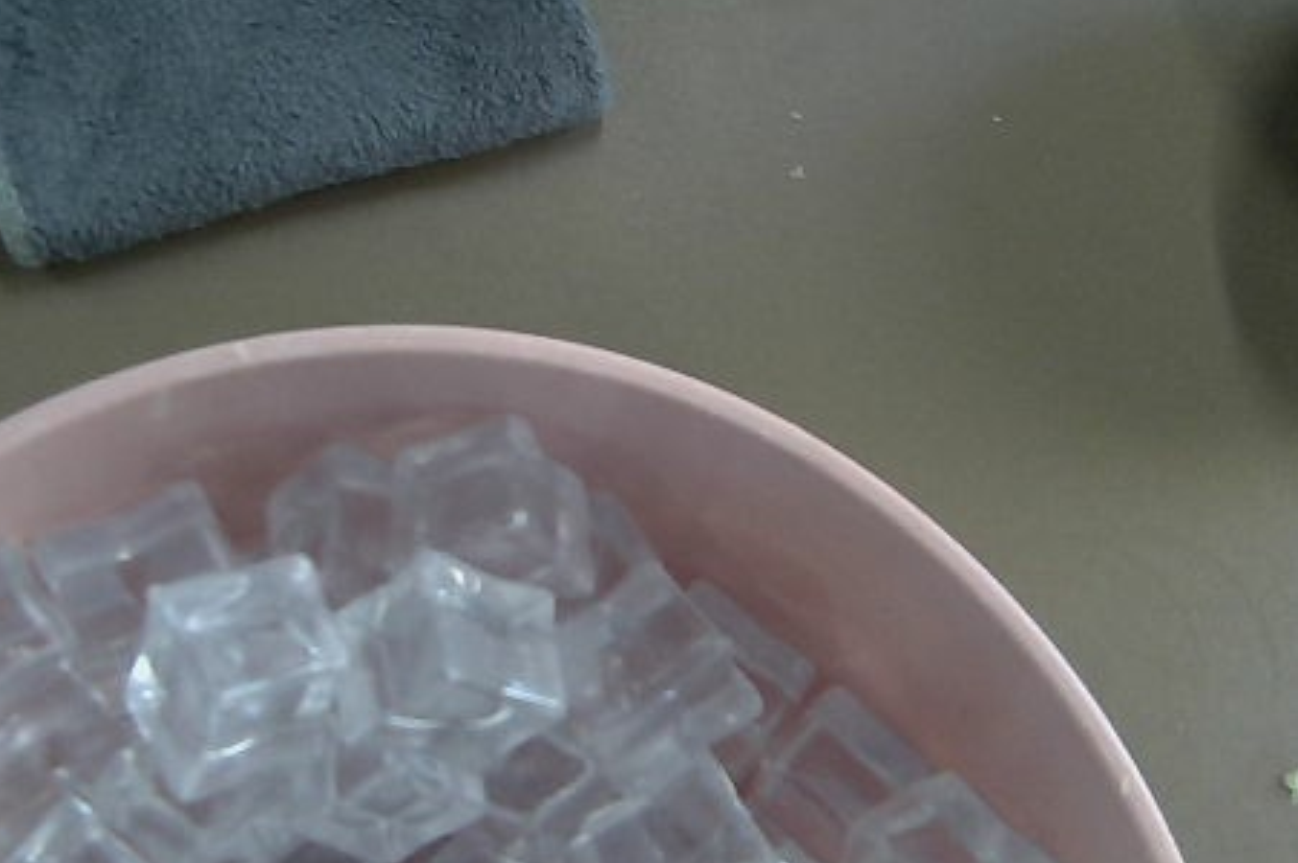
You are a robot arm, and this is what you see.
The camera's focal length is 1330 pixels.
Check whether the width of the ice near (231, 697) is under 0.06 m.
yes

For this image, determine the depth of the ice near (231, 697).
17.7 cm

